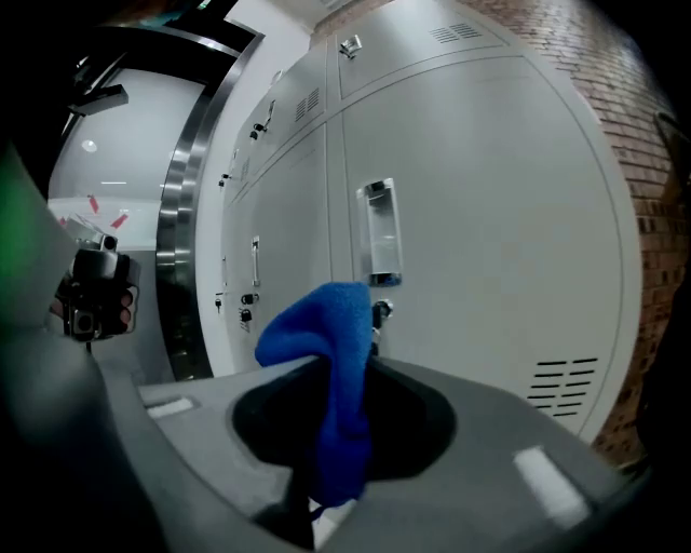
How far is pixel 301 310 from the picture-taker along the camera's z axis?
0.11m

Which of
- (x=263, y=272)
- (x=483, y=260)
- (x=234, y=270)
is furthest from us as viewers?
(x=234, y=270)

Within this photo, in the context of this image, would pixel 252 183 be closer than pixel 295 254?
No

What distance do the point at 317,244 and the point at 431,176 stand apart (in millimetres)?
161

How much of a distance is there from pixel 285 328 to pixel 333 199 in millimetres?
172

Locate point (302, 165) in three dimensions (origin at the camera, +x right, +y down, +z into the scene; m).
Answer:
(-0.074, -0.185, 0.239)

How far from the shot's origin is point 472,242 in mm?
116

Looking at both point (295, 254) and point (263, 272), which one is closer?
point (295, 254)

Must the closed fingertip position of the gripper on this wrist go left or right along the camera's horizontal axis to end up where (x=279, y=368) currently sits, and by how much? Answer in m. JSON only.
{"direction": "left", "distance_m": 0.030}

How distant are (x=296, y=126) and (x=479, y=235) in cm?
37.1

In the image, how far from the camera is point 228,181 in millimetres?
525

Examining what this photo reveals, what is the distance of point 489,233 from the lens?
0.350 ft

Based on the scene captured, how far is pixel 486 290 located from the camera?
0.359 ft

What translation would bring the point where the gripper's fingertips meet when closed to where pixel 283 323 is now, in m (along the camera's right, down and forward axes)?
(-0.041, -0.017, 0.009)

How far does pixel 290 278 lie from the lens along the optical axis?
262mm

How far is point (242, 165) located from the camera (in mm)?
430

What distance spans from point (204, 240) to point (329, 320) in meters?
0.70

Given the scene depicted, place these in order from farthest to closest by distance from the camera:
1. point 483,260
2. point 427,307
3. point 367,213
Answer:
point 367,213 > point 427,307 > point 483,260

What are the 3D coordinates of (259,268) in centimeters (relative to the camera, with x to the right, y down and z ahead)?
(-18.9, -1.6, 32.7)

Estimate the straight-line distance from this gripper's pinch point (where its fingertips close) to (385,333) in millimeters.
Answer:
72

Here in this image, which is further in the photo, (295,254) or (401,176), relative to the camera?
(295,254)

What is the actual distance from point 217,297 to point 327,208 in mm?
594

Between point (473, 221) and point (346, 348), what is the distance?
0.469 ft

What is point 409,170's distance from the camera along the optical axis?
148 mm

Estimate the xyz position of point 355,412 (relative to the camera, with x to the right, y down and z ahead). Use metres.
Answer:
(0.006, 0.087, 0.086)

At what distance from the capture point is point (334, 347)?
0.10m

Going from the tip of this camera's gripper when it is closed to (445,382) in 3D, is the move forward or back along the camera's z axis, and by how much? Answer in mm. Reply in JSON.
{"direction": "back", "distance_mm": 42}
